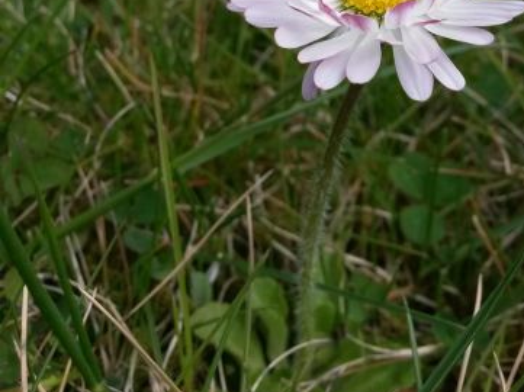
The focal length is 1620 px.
Input: What distance is the thin grass stalk at (174, 234) from the camera at? (in centimeters)
Output: 14.0 centimeters
Input: The point at (484, 124) vs the green stem at (321, 211), which is nearer the lens?
Output: the green stem at (321, 211)
Input: Of the point at (449, 231) and the point at (439, 76), which has the smaller depth?
Output: the point at (439, 76)
Input: Where along the depth axis is the white petal at (484, 12), counting from the camera? (in centimeters)
Output: 13.1 centimeters
Input: Work out how far the point at (363, 228) is from the camera's viewpoint. (in centimeters)
Output: 16.8 centimeters
Input: What's the length of the vector from the green stem at (321, 211) to the white petal at (484, 12)? (in centimeters)
Output: 2.3 centimeters
